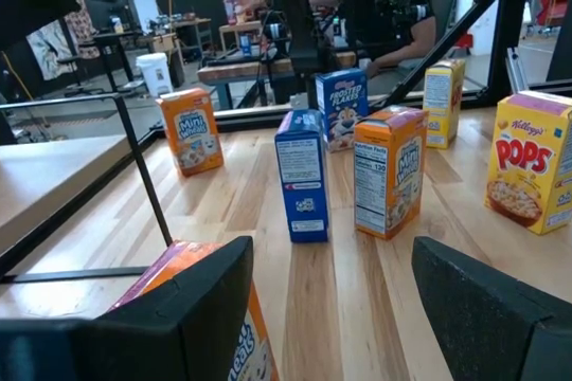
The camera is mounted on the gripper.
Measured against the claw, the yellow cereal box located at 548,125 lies right.
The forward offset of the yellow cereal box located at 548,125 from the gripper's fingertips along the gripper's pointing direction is 207 millimeters.
